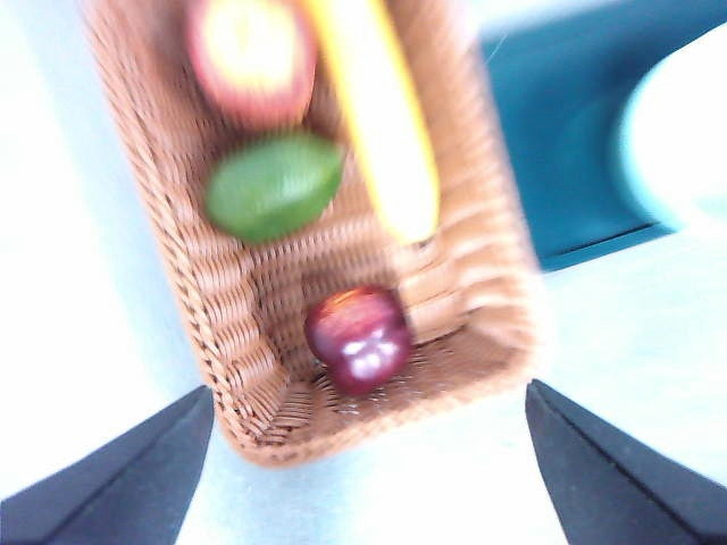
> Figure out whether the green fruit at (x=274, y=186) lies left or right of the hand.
left
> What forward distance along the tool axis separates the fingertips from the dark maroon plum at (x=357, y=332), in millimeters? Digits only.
162
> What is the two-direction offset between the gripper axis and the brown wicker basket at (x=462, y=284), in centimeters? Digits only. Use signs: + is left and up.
[-5.9, -5.5]
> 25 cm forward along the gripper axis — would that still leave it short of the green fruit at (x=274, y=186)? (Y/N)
N.
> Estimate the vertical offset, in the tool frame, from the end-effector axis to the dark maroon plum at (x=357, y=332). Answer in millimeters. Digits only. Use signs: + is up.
-65
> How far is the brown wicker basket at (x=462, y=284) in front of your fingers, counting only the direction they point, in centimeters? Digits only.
21.0
